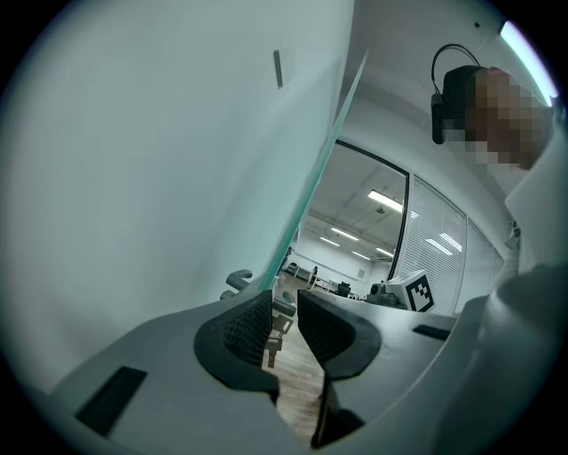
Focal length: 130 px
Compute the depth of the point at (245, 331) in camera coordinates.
Around 6.6 cm.

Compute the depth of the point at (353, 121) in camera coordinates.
Around 115.5 cm.

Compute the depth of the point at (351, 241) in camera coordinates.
Around 463.5 cm.

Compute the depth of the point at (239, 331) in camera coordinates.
Around 6.1 cm.

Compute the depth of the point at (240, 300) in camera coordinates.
Around 7.7 cm.

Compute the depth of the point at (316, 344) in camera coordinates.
Around 7.7 cm.

